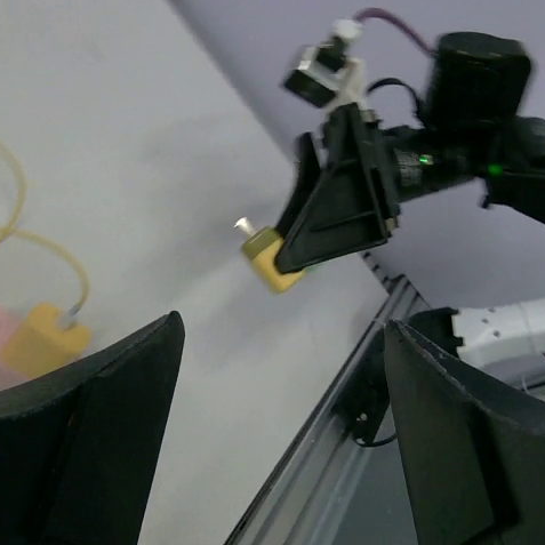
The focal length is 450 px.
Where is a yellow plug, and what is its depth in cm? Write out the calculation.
Location: (43, 344)
Endpoints: (23, 375), (62, 324)
Size in pixels = √((62 − 23)² + (375 − 324)²) = 64 px
Real size ≈ 4.6 cm
Depth = focal length × real size ÷ size in pixels = 450 × 4.6 ÷ 64 = 32.3 cm
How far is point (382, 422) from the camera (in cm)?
59.2
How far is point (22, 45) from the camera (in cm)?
50.0
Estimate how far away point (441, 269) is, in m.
0.837
